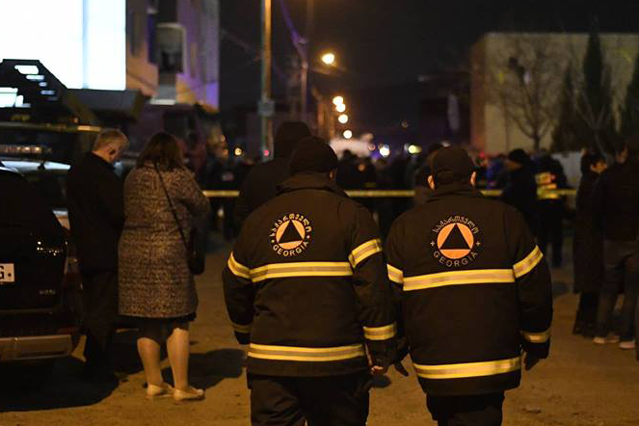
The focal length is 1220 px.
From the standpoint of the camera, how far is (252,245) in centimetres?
549

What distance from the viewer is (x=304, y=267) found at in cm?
536

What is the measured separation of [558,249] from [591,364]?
30.1 ft

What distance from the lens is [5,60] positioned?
1806 cm

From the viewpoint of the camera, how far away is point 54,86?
18288mm

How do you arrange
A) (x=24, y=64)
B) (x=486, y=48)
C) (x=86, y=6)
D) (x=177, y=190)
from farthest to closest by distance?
1. (x=486, y=48)
2. (x=86, y=6)
3. (x=24, y=64)
4. (x=177, y=190)

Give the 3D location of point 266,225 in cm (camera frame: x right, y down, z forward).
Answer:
(-24, 5, 547)

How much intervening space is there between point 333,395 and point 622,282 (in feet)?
23.0

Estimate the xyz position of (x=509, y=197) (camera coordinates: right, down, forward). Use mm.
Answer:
(2300, -192, 14642)

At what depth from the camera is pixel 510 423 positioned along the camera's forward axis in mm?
8180

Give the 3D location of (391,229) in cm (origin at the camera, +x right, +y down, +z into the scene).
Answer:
(32, 7, 539)

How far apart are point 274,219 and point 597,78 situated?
59555mm

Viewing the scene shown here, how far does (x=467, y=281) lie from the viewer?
5.16 m

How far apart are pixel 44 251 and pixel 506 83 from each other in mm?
63760

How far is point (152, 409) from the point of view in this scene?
8653mm

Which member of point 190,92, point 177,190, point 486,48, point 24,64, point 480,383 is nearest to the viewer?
point 480,383

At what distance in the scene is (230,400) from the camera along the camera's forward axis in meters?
8.97

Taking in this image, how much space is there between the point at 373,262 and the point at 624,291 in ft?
23.1

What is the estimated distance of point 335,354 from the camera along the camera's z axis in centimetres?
537

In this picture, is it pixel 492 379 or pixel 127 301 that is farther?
pixel 127 301

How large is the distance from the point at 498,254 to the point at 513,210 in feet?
0.79

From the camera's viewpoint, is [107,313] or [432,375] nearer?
[432,375]

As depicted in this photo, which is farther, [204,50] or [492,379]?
[204,50]
